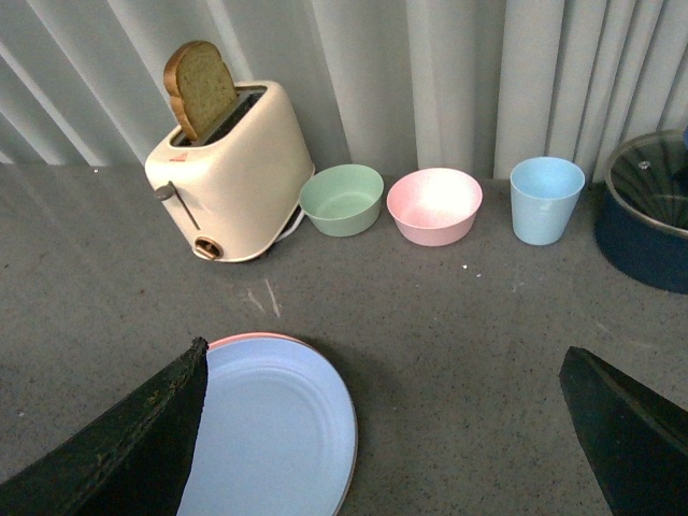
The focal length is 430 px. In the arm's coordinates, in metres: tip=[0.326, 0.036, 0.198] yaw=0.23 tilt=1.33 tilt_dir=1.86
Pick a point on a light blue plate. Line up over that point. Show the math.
Light blue plate: pixel (275, 443)
Going straight down, the gripper lands: below the image
Offset right in the image: about -0.140 m
Offset up in the image: about 0.108 m
Image right, in the arm's axes = (cos(yaw), sin(yaw)) = (cos(0.23), sin(0.23)) = (0.974, 0.228)
Image up, in the arm's axes = (-sin(yaw), cos(yaw)) = (-0.228, 0.974)
Move = offset right * image right + offset up * image up = -0.140 * (0.974, 0.228) + 0.108 * (-0.228, 0.974) = (-0.161, 0.073) m
Target = tip + move = (0.326, 0.036) + (-0.161, 0.073) = (0.165, 0.109) m
Distance to move = sqrt((-0.161)^2 + 0.073^2) = 0.177 m
Lined up already (within 0.02 m)? 0.177 >= 0.02, so no
